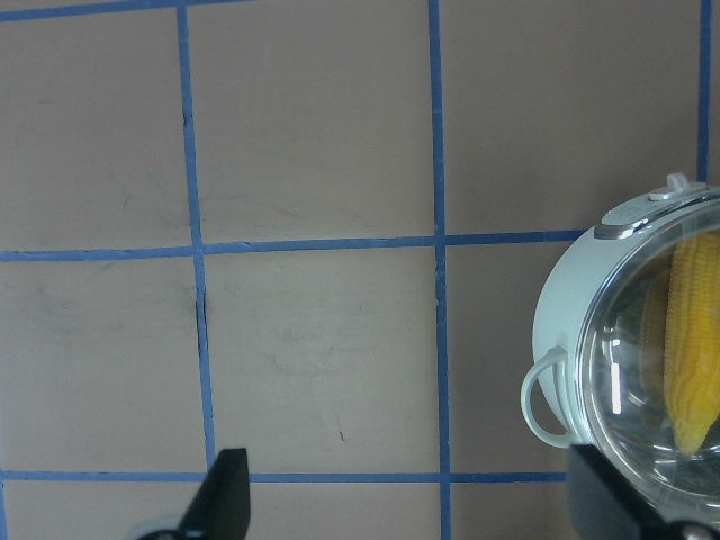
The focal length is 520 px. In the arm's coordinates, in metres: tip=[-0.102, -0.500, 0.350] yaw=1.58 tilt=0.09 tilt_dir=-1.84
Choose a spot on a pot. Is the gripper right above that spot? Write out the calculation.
Pot: at (561, 314)
Going straight down, the gripper lands at: (407, 301)
Gap right in the picture ≈ 0.118 m
Gap up in the picture ≈ 0.004 m
Picture right, in the arm's axes = (cos(yaw), sin(yaw)) = (cos(1.58), sin(1.58)) = (-0.009, 1.000)
Picture up, in the arm's axes = (-sin(yaw), cos(yaw)) = (-1.000, -0.009)
Move = gap right × picture right + gap up × picture up = 0.118 × (-0.009, 1.000) + 0.004 × (-1.000, -0.009) = (-0.005, 0.118) m
Goal = tip + move = (-0.102, -0.500) + (-0.005, 0.118) = (-0.107, -0.382) m
Distance to move = √((-0.005)² + 0.118²) = 0.118 m
Lined up (within 0.02 m)? 0.118 ≥ 0.02, so no
